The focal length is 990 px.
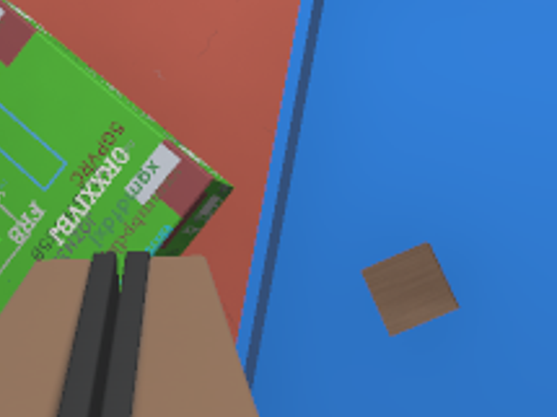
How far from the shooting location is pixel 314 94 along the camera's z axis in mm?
426

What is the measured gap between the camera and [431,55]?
417 mm

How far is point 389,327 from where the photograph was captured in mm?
385

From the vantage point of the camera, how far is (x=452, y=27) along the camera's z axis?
41.7 cm

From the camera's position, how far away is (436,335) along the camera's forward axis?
1.339 ft

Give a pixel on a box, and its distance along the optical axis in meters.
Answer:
[1, 185], 0.416 meters

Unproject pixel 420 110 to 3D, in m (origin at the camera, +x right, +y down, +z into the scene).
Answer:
(0.059, -0.041, 0.417)

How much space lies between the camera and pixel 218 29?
0.44 metres

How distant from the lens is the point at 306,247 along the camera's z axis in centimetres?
42.2

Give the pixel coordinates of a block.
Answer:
[410,288]

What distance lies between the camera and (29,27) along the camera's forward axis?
0.42m
